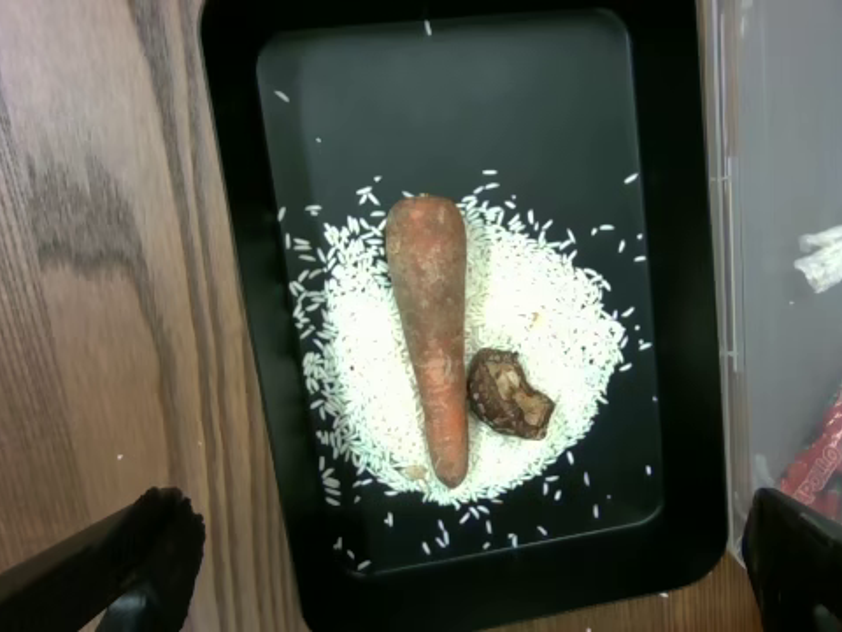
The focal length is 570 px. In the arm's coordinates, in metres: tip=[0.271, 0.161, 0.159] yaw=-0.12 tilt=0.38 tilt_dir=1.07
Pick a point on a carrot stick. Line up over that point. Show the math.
Carrot stick: at (434, 316)
Going straight down, the gripper lands at: (419, 364)
Gap right in the image ~ 0.006 m
Gap up in the image ~ 0.020 m
Image right, in the arm's axes = (cos(yaw), sin(yaw)) = (cos(-0.12), sin(-0.12)) = (0.993, -0.120)
Image up, in the arm's axes = (-sin(yaw), cos(yaw)) = (0.120, 0.993)
Move = gap right * image right + gap up * image up = 0.006 * (0.993, -0.120) + 0.020 * (0.120, 0.993) = (0.008, 0.019) m
Goal = tip + move = (0.271, 0.161) + (0.008, 0.019) = (0.279, 0.180) m
Distance to move = sqrt(0.008**2 + 0.019**2) = 0.021 m
Lined up already (within 0.02 m)? 0.021 >= 0.02, so no
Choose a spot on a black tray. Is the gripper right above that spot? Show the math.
Black tray: at (244, 264)
Going straight down, the gripper lands at: (419, 364)
Gap right in the image ~ -0.070 m
Gap up in the image ~ 0.041 m
Image right, in the arm's axes = (cos(yaw), sin(yaw)) = (cos(-0.12), sin(-0.12)) = (0.993, -0.120)
Image up, in the arm's axes = (-sin(yaw), cos(yaw)) = (0.120, 0.993)
Move = gap right * image right + gap up * image up = -0.070 * (0.993, -0.120) + 0.041 * (0.120, 0.993) = (-0.065, 0.049) m
Goal = tip + move = (0.271, 0.161) + (-0.065, 0.049) = (0.206, 0.210) m
Distance to move = sqrt((-0.065)**2 + 0.049**2) = 0.081 m
Lined up (within 0.02 m)? 0.081 >= 0.02, so no
